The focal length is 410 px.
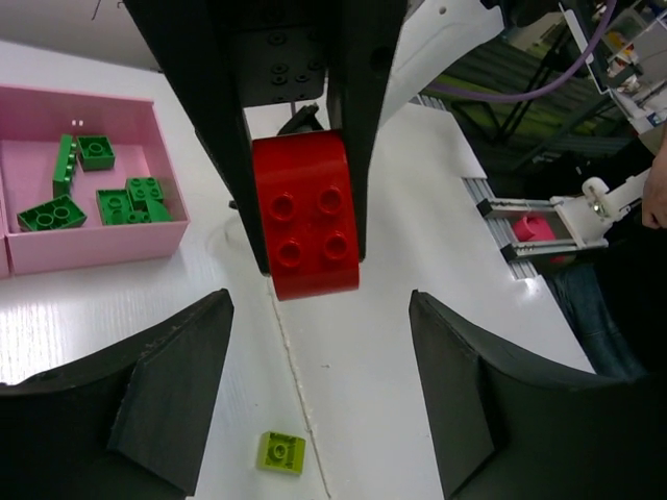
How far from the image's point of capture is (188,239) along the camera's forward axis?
0.482 m

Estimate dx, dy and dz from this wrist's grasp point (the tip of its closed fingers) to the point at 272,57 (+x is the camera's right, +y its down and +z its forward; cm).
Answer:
(-1.9, -9.3, 0.9)

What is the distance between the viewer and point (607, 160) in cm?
239.0

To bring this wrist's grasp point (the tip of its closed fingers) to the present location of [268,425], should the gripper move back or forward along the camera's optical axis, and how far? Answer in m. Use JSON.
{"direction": "forward", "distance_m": 0.271}

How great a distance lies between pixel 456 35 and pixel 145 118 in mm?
354

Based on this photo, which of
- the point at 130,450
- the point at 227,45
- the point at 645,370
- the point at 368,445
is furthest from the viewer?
the point at 645,370

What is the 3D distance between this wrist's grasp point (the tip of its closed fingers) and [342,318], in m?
0.388

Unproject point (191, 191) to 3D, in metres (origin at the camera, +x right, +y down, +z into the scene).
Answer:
(-0.186, -0.075, 0.518)

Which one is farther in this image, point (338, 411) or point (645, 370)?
point (645, 370)

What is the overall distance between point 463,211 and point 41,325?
27.35 inches

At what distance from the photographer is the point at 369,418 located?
1.569 ft

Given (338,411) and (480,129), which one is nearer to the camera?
(338,411)

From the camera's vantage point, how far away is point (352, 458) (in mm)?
444

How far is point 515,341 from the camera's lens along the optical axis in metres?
0.686

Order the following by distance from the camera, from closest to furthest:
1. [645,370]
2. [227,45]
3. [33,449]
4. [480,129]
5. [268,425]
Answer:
1. [33,449]
2. [227,45]
3. [268,425]
4. [645,370]
5. [480,129]

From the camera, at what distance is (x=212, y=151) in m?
0.138

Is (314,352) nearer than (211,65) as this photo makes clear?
No

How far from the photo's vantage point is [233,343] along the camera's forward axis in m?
0.446

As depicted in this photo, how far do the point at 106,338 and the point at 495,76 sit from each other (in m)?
4.073

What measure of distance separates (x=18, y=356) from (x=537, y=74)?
321.3 cm

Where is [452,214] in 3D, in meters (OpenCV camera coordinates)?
(0.221, -0.070, 0.783)

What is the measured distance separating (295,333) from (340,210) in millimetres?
368

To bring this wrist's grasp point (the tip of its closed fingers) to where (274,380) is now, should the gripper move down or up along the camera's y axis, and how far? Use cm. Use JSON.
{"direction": "down", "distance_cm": 12.5}

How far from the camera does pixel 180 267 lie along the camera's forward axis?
460 millimetres

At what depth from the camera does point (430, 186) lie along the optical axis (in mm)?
793

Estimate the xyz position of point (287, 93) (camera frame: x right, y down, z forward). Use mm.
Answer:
(-23, -71, 183)

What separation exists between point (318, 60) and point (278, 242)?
0.079 m
